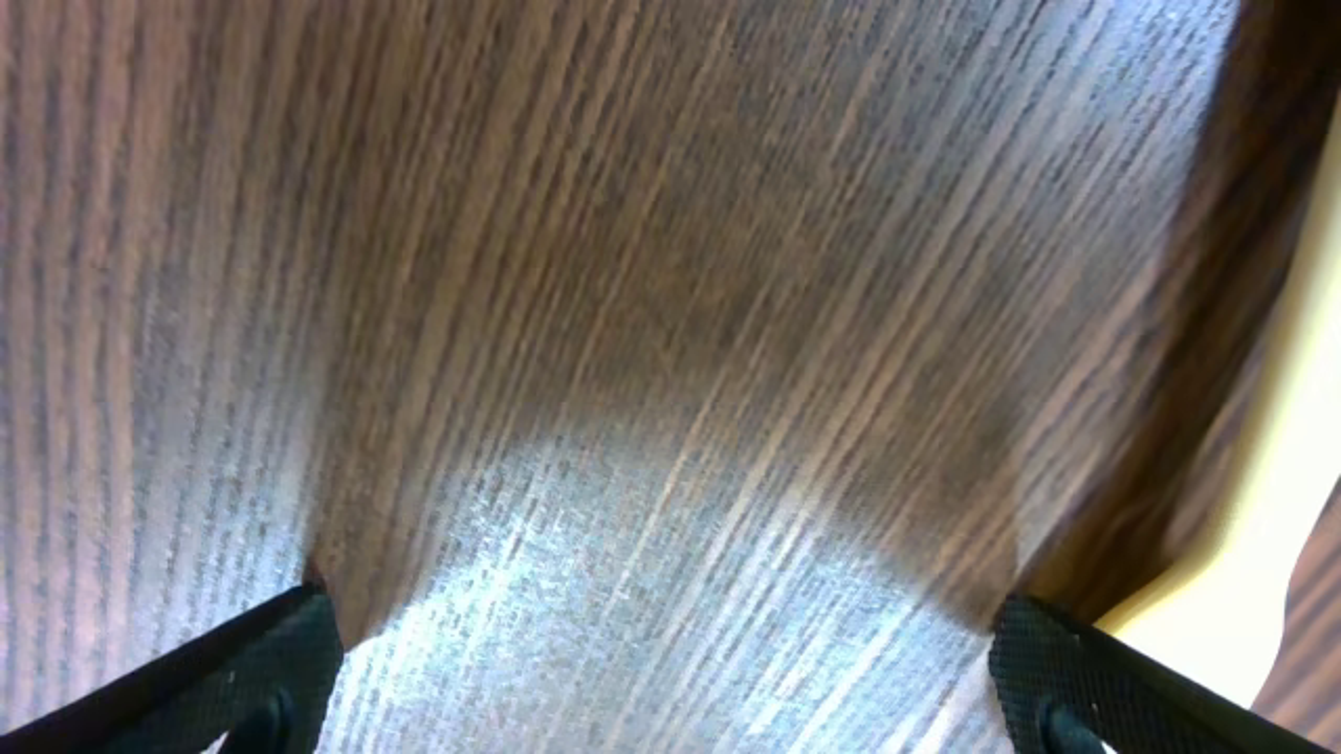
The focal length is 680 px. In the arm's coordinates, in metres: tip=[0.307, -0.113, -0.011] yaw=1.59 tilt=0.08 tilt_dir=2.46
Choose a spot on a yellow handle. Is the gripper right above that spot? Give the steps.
Yellow handle: pixel (1203, 618)
Going straight down, the gripper lands at: (662, 611)
Offset right in the image ~ 0.075 m
Offset up in the image ~ 0.001 m
Image right, in the arm's axes = (cos(yaw), sin(yaw)) = (cos(1.59), sin(1.59)) = (-0.019, 1.000)
Image up, in the arm's axes = (-sin(yaw), cos(yaw)) = (-1.000, -0.019)
Move = offset right * image right + offset up * image up = 0.075 * (-0.019, 1.000) + 0.001 * (-1.000, -0.019) = (-0.002, 0.075) m
Target = tip + move = (0.307, -0.113) + (-0.002, 0.075) = (0.305, -0.038) m
Distance to move = sqrt((-0.002)**2 + 0.075**2) = 0.075 m
Lined up (within 0.02 m)? 0.075 >= 0.02, so no
